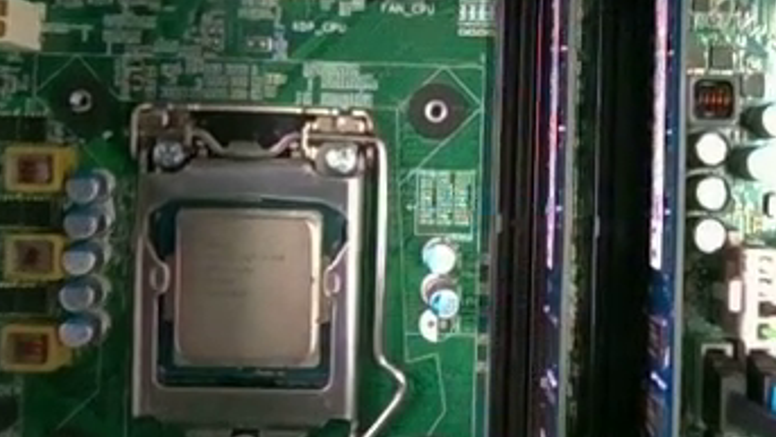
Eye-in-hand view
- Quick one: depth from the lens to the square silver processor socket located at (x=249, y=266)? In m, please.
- 0.185 m.
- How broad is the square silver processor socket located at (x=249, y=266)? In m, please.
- 0.030 m.
